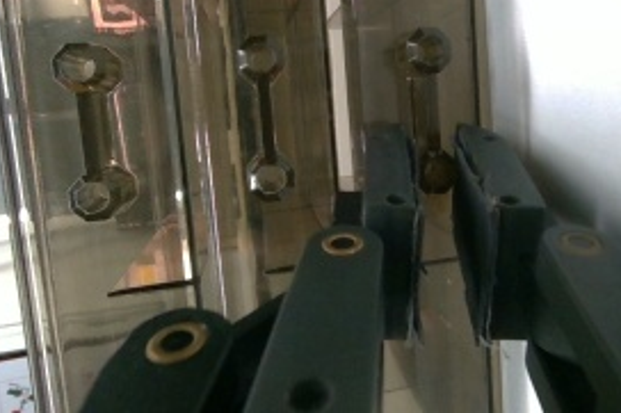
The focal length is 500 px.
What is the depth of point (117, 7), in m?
0.088
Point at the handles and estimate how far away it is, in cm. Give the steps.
Pixel: (92, 126)
Opposite edges: (84, 44), (107, 218)
Span in the image = sqrt((107 - 84)**2 + (218 - 44)**2) = 176 px
Actual span ~ 3.0 cm
Distance = focal length * actual span / span in the image = 500 * 3.0 / 176 = 8.5 cm
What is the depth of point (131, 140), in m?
0.089
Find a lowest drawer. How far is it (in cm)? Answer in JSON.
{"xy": [421, 108], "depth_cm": 9.9}
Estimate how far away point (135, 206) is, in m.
0.090
